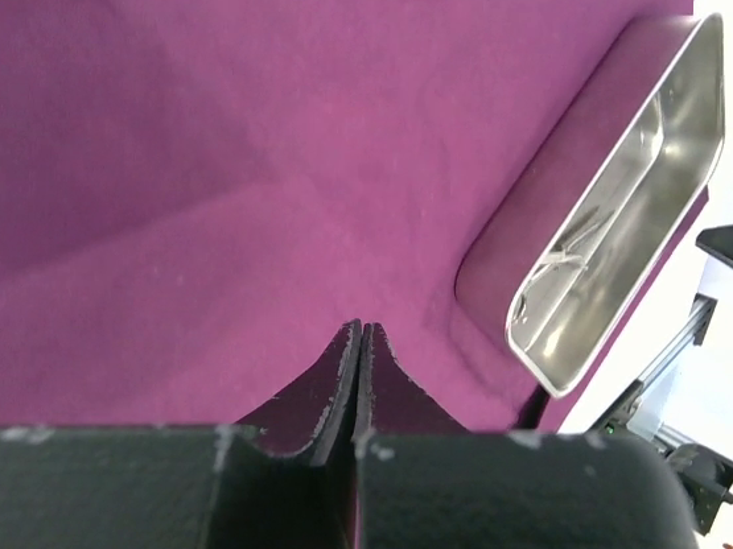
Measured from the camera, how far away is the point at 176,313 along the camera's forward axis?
0.190m

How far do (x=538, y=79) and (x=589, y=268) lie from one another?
7.50 inches

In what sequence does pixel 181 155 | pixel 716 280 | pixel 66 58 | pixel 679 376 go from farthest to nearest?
1. pixel 679 376
2. pixel 716 280
3. pixel 181 155
4. pixel 66 58

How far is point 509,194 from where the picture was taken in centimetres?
30.0

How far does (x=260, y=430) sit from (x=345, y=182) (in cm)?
15.6

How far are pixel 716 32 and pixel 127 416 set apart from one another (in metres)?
0.382

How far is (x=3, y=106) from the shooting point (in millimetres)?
133

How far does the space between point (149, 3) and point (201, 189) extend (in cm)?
5.7

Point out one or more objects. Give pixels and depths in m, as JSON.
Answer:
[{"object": "tray", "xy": [556, 199], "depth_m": 0.280}]

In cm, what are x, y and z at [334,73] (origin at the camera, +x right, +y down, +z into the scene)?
(-1.2, -7.5, 19.2)

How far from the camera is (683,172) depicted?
40.6 centimetres

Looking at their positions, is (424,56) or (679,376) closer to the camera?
(424,56)

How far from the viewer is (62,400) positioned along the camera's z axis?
17.5 centimetres

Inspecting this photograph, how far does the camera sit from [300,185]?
0.664 ft

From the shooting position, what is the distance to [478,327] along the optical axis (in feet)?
1.115

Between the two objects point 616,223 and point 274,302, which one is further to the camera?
point 616,223

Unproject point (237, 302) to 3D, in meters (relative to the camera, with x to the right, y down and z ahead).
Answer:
(-0.051, 0.011, 0.205)

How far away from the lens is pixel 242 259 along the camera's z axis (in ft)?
0.651
